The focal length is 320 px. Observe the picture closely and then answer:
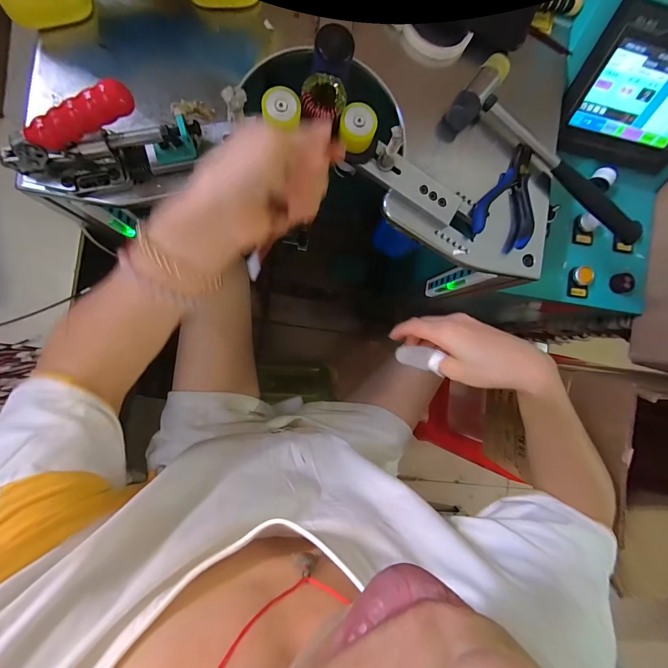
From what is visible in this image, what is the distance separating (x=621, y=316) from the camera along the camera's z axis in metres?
0.516

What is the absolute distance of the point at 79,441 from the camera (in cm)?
23.2

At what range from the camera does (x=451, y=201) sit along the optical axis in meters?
0.347

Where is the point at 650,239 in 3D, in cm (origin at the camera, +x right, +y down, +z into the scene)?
(48.3, -14.4, 48.6)

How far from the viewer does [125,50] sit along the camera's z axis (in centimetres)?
31.9

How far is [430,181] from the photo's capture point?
339 mm

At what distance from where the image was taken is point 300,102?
0.953 feet

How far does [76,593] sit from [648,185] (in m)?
0.779

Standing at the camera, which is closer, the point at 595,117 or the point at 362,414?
the point at 595,117

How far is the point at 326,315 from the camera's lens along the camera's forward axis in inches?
41.67

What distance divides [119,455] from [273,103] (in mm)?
337

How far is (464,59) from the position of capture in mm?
362

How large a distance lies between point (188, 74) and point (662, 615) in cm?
179.4

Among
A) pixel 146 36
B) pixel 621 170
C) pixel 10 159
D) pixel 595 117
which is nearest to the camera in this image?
pixel 10 159

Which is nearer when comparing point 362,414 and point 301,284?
point 362,414

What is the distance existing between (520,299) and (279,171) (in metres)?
0.692

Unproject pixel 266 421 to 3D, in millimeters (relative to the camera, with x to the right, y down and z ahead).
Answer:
(-118, 152, 554)

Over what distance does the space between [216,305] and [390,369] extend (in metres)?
0.340

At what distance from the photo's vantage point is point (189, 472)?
29.5 centimetres

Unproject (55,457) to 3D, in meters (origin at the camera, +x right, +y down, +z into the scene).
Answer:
(-0.189, 0.084, 0.216)

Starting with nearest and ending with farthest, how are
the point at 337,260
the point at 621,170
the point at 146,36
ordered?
the point at 146,36 → the point at 621,170 → the point at 337,260

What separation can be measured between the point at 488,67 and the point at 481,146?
7.2cm

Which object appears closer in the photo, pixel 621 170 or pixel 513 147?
pixel 513 147
